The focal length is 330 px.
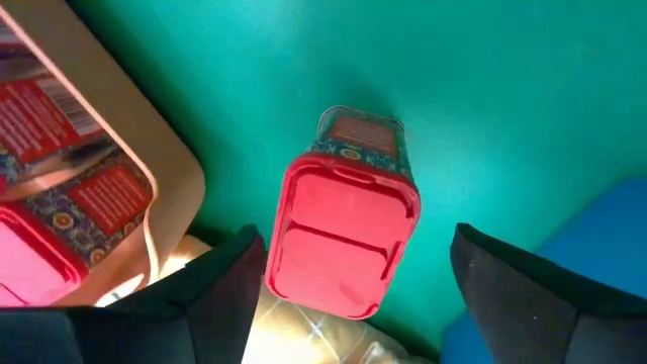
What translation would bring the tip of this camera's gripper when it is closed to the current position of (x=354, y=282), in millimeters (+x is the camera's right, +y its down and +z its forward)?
(-2, 8, -18)

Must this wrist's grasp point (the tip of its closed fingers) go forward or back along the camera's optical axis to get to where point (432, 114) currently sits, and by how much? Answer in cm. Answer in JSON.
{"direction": "forward", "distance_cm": 4.4}

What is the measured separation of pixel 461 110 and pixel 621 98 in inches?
2.49

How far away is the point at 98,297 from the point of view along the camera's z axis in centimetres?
14.7

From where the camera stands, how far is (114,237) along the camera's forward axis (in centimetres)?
15.4

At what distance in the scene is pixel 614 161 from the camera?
5.75 inches

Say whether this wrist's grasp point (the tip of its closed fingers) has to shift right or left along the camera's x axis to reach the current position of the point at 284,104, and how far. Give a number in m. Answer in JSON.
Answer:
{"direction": "left", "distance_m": 0.031}

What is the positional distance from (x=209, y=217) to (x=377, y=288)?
142 mm

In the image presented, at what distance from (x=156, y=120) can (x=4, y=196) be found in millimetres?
68

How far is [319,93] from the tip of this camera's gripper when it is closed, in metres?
0.082

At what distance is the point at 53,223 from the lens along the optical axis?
0.137 m

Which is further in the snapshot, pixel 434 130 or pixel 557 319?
pixel 434 130

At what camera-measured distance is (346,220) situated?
86 millimetres

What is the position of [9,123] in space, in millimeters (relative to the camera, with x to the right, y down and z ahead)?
(-130, -26, 133)

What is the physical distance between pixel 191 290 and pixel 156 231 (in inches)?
3.58

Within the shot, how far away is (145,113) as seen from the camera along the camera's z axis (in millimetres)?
164

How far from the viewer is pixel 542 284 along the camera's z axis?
0.216 feet

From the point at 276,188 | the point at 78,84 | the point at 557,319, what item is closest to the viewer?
the point at 557,319

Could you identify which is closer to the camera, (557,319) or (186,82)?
(557,319)

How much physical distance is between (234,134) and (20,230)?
0.098m

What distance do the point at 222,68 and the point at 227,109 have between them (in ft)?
0.068

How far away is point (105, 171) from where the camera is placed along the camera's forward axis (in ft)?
0.529

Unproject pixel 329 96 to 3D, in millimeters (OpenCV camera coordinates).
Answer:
(1, -43, 159)

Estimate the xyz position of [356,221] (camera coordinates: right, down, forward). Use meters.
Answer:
(0.008, 0.009, 0.086)

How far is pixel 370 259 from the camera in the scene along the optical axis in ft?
0.291

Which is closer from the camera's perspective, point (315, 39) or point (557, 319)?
point (557, 319)

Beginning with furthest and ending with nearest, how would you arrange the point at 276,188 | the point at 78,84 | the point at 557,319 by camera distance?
the point at 276,188, the point at 78,84, the point at 557,319
